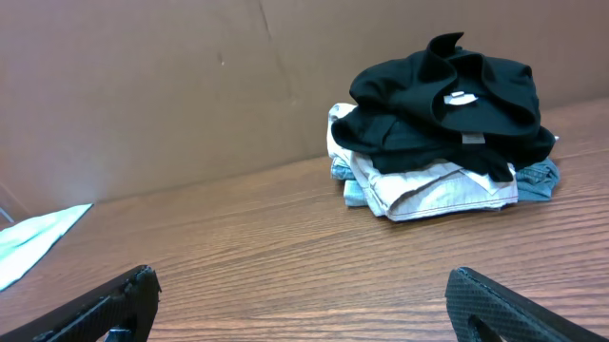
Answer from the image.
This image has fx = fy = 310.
By how much, and which way, is the black garment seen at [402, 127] off to the side of the gripper?
a: right by 118 mm
b: left by 118 mm

a

Tool tip moves 210 mm along its heading. Still short of the black garment afterwards?
a: No
b: Yes

b

